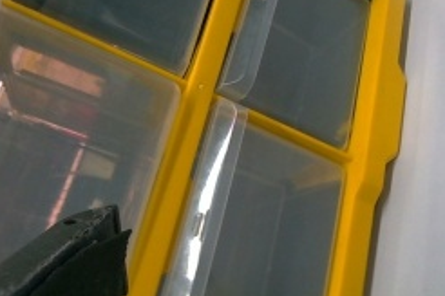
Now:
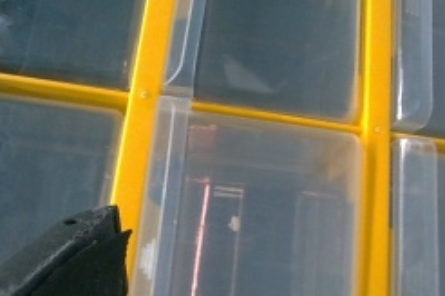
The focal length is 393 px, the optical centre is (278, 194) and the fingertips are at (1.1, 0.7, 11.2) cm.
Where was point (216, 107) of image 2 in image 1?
[35, 13]
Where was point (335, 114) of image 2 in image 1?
[166, 64]
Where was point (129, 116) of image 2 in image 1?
out of view
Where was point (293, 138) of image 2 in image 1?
[115, 70]
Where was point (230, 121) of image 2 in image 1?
[47, 33]
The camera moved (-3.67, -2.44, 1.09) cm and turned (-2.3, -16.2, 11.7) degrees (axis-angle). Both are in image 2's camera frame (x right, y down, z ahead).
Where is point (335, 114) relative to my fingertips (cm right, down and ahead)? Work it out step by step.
Match in image 1: (166, 64)
Lens distortion: small
With the camera's turn undone = (166, 64) rotated by (2.3, 16.2, -11.7) degrees = (254, 66)
Shift in x = 254 - 335 = -81 px
Pixels from centre = 254 - 278 = -24 px
Depth = (focal length · move right - pixels from centre · move ahead) / shift = (393 · (-3.67) - (-24) · 1.09) / (-81) = (-1442.31 - (-26.16)) / (-81) = -1416.15 / (-81) = 17.5 cm
Right of the camera = (x - centre x) · depth / focal length = (335 - 278) · 17.5 / 393 = 2.5 cm
Down from the camera = (y - centre y) · depth / focal length = (114 - 194) · 17.5 / 393 = -3.6 cm
Offset = (right, down, depth) - fingertips = (2.5, -3.6, 17.5) - (1.1, 0.7, 11.2) = (1.4, -4.3, 6.3) cm
Would the fingertips close on that exact spot? no
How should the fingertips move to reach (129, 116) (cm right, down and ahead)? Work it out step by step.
Match in image 1: out of view, so can't triangulate
Depth by eye ≈ 14.9 cm
Right of the camera = (x - centre x) · depth / focal length = (129 - 278) · 14.9 / 393 = -5.6 cm
Down from the camera = (y - centre y) · depth / focal length = (116 - 194) · 14.9 / 393 = -3.0 cm
Offset = (right, down, depth) - fingertips = (-5.6, -3.0, 14.9) - (1.1, 0.7, 11.2) = (-6.7, -3.7, 3.7) cm
Would the fingertips close on that exact spot? no
